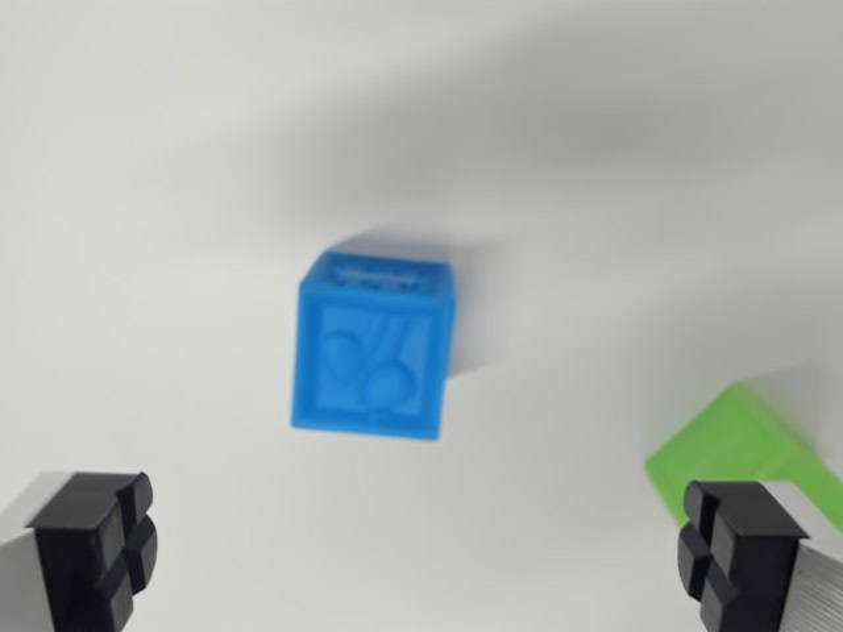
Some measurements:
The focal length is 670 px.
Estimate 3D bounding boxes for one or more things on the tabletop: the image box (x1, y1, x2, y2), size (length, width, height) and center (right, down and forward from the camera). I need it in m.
- blue toy block: [292, 251, 456, 440], [0.054, 0.052, 0.052], [-0.016, 0.008, 0.255] m

